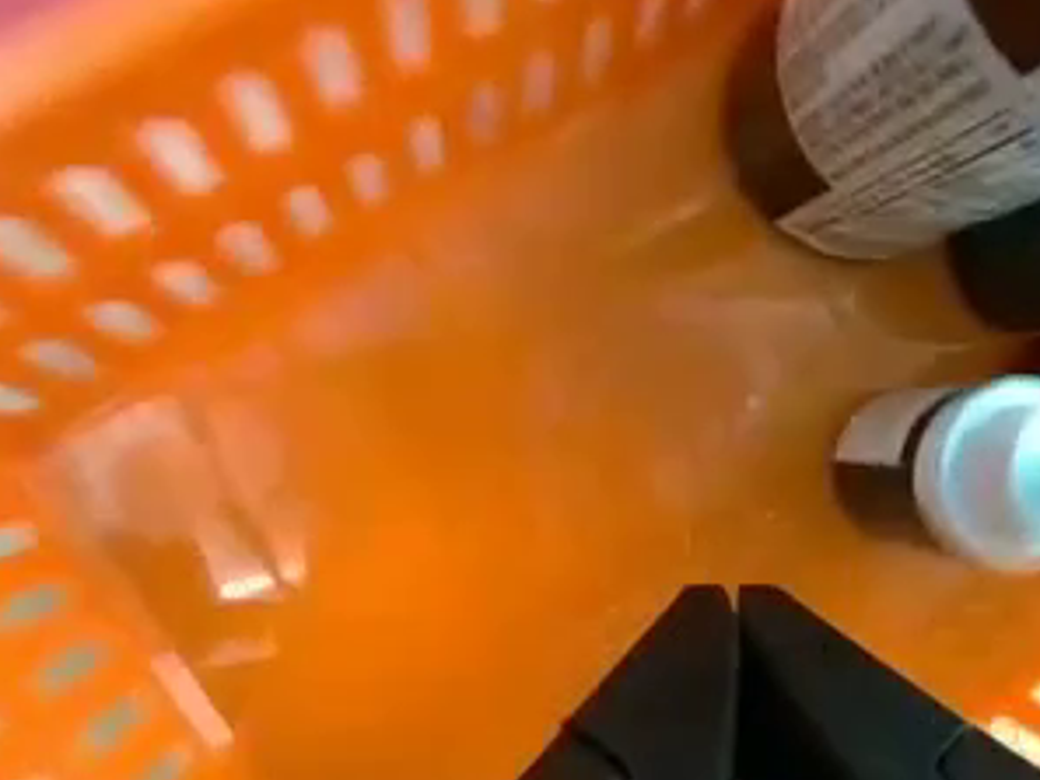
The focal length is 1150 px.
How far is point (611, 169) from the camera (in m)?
0.14
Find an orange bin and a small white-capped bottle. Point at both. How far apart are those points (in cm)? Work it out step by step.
Orange bin: pixel (152, 445), depth ~ 12.8 cm
Small white-capped bottle: pixel (1010, 473), depth ~ 11.0 cm
Gap in the image plane ~ 9.0 cm
Depth gap = 12.8 - 11.0 = 1.8 cm
Straight-line distance = sqrt(gap in the image plane**2 + depth gap**2) = sqrt(9.0**2 + 1.8**2) = 9.2 cm
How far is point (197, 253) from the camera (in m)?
0.11
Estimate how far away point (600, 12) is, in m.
0.12
